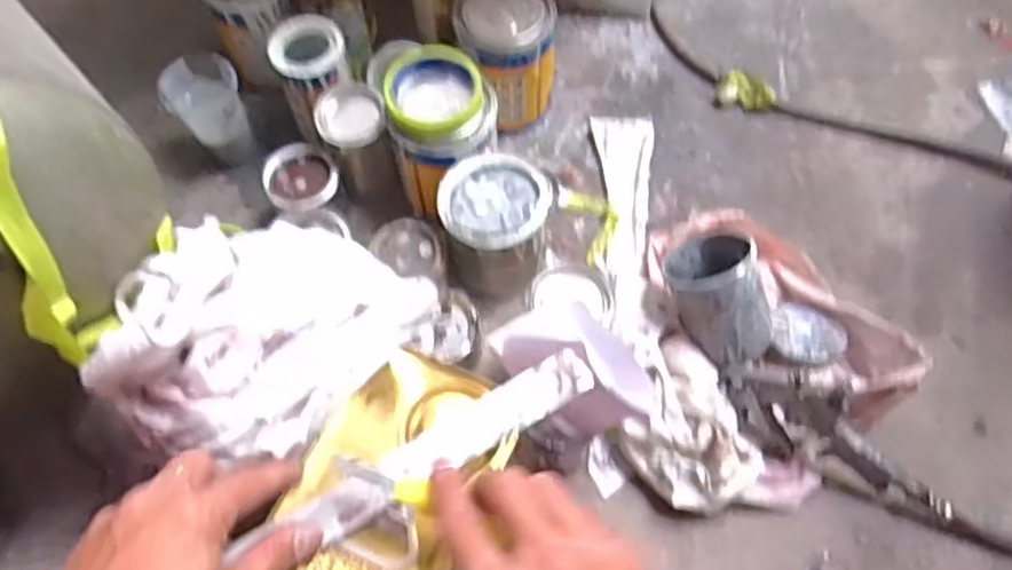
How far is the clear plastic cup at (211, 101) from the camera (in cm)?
83.6
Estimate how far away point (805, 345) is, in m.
0.617
